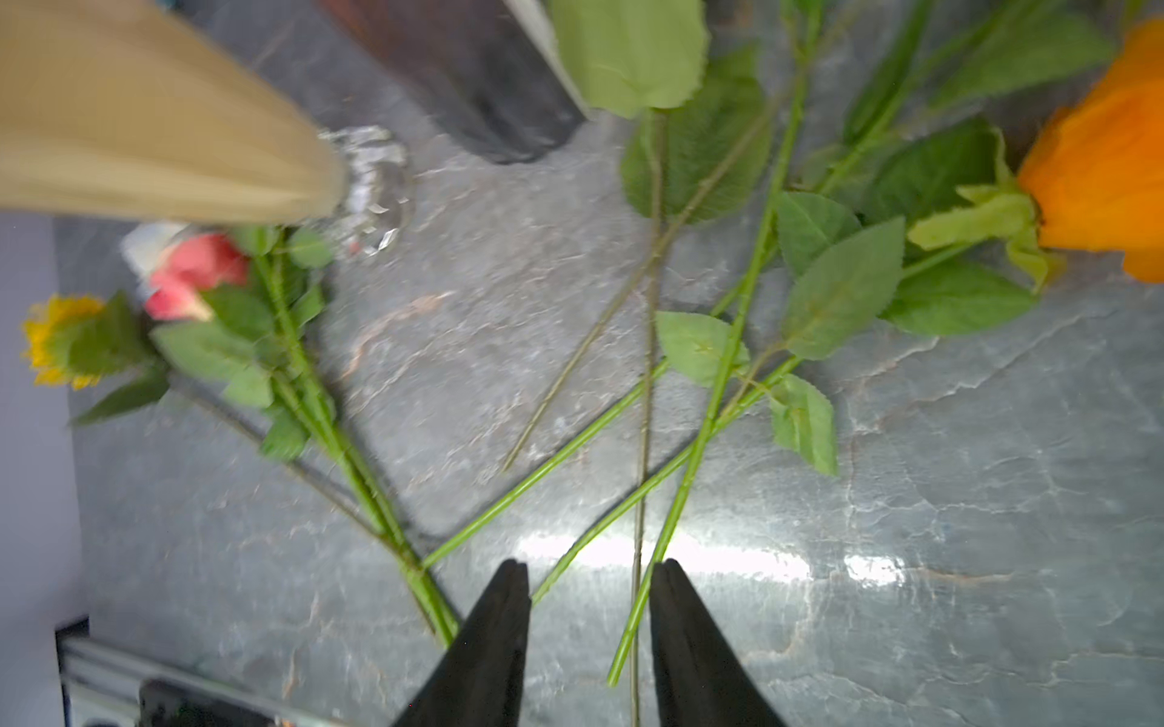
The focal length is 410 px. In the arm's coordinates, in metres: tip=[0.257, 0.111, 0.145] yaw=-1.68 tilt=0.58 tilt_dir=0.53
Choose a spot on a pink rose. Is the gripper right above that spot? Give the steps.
Pink rose: at (200, 263)
Going straight down, the gripper lands at: (677, 453)
Error right in the picture ~ -0.332 m
Error up in the picture ~ 0.107 m
Picture right, in the arm's axes = (cos(yaw), sin(yaw)) = (cos(-1.68), sin(-1.68)) = (-0.109, -0.994)
Picture up, in the arm's axes = (-sin(yaw), cos(yaw)) = (0.994, -0.109)
Move = error right * picture right + error up * picture up = -0.332 * (-0.109, -0.994) + 0.107 * (0.994, -0.109) = (0.143, 0.318) m
New position = tip + move = (0.257, 0.111) + (0.143, 0.318) = (0.400, 0.429) m
Distance to move = sqrt(0.143**2 + 0.318**2) = 0.349 m
Lined up (within 0.02 m)? 0.349 >= 0.02, so no
